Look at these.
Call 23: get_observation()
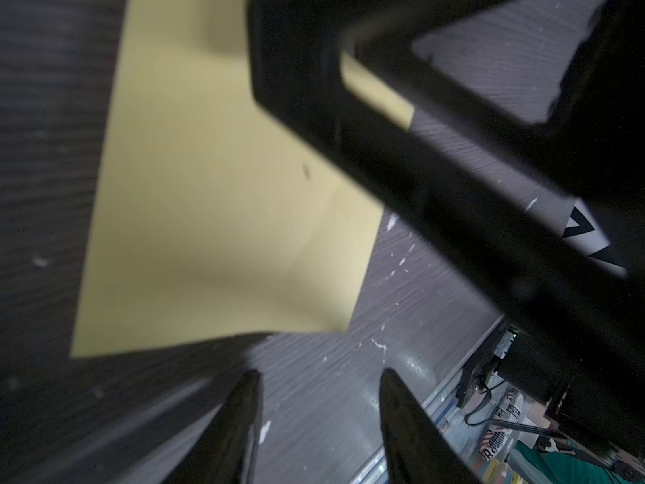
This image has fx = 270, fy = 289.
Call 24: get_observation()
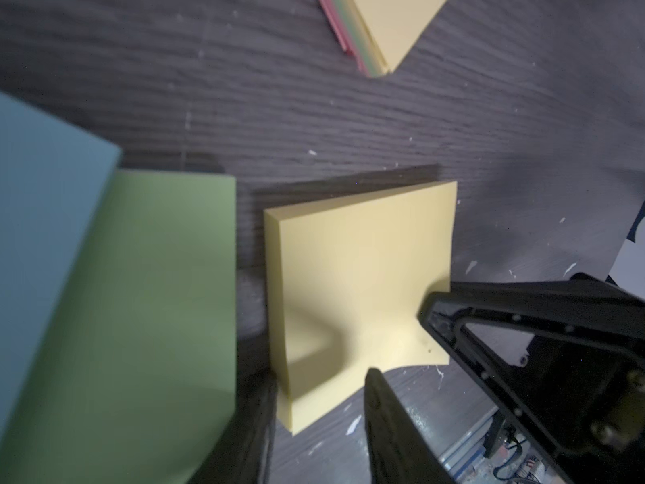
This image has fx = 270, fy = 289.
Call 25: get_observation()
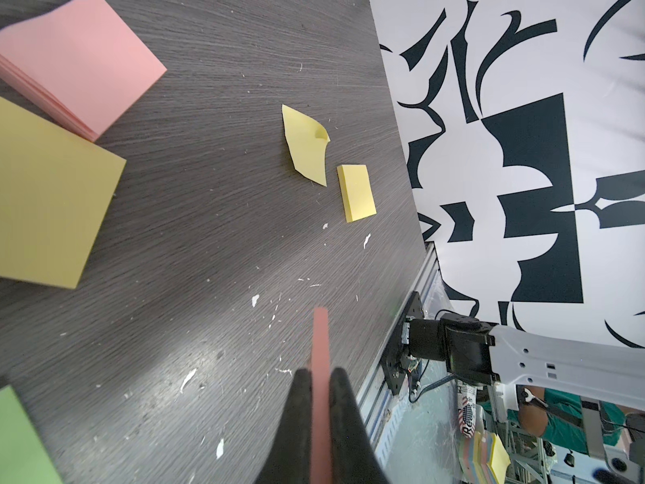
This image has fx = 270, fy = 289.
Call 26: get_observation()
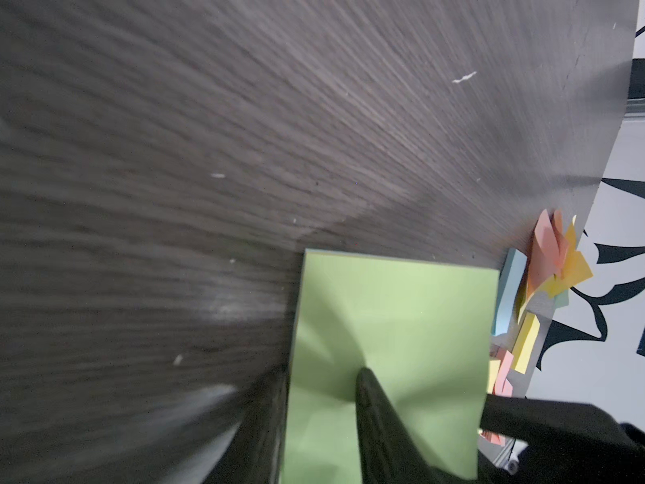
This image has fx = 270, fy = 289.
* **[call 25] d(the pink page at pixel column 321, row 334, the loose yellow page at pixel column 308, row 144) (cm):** 25.6
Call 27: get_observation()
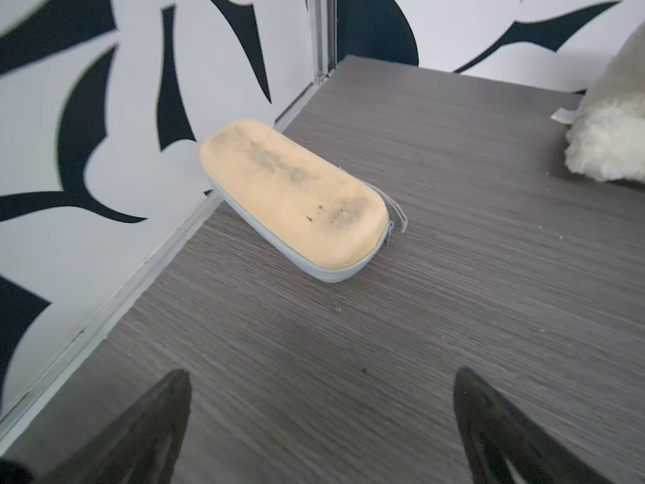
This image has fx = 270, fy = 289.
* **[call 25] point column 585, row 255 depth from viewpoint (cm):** 59.1
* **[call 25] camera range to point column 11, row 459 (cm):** 11.7
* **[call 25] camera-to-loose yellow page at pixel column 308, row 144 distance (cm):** 32.2
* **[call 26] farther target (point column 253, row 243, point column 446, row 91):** point column 446, row 91
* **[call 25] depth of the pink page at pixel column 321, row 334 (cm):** 11.1
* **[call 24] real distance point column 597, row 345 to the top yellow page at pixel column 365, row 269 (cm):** 8.1
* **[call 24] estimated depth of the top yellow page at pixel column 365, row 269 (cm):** 9.1
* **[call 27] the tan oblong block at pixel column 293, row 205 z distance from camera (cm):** 19.8
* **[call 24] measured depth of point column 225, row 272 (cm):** 6.2
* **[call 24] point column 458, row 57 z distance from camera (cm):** 9.5
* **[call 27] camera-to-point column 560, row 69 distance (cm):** 34.7
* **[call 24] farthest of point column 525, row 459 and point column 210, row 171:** point column 525, row 459
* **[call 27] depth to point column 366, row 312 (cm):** 19.6
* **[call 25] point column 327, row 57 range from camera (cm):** 38.7
